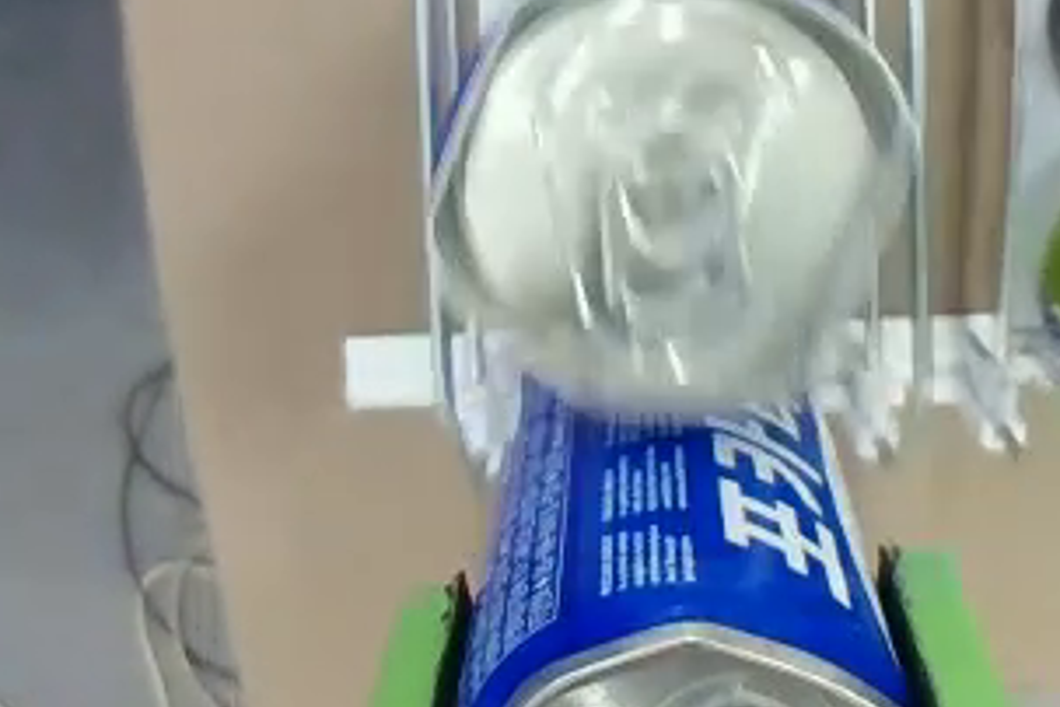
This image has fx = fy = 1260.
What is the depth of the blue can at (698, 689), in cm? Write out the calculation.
Physical size: about 4.5 cm
Endpoints: (462, 672), (909, 706)
Apparent size = sqrt((909 - 462)^2 + (706 - 672)^2) = 448 px
Depth = focal length * physical size / apparent size = 1260 * 4.5 / 448 = 12.7 cm
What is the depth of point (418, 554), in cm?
30.6
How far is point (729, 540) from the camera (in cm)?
12.7
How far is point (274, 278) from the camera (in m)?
0.282
